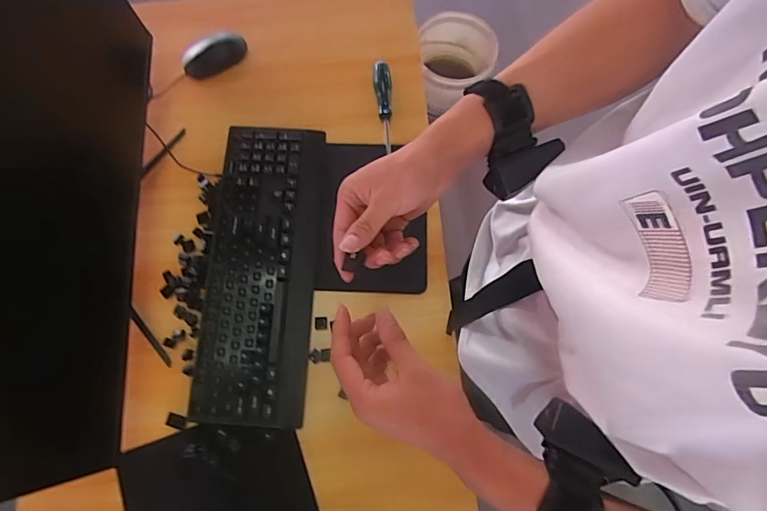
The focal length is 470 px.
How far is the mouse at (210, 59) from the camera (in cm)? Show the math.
Opposite edges: (183, 70), (245, 39)
Physical size ≈ 11.5 cm
Apparent size = sqrt((245 - 183)^2 + (70 - 39)^2) = 69 px
Depth = focal length * physical size / apparent size = 470 * 11.5 / 69 = 78.3 cm
